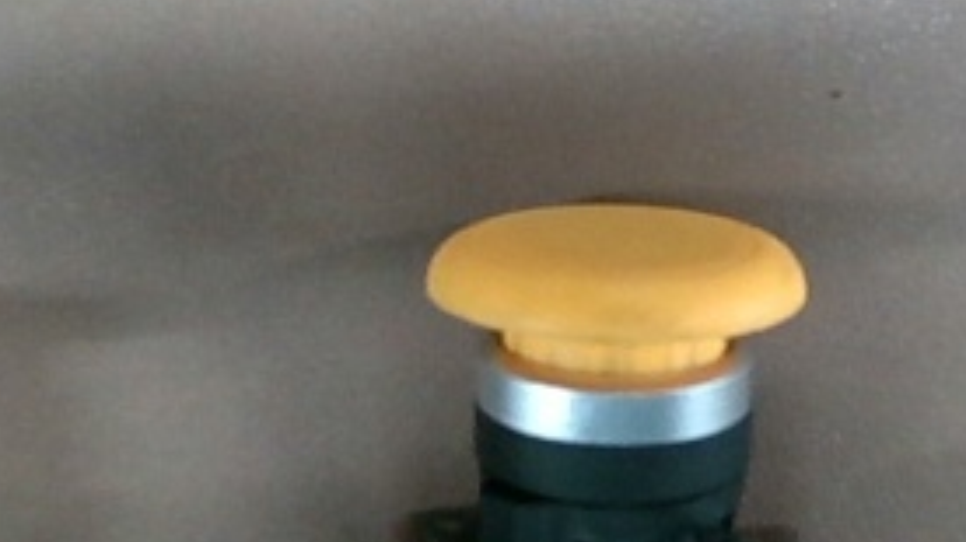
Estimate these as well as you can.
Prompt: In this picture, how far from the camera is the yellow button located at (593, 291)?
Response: That's 141 mm.

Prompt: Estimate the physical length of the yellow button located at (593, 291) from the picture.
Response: Estimated 41 mm.

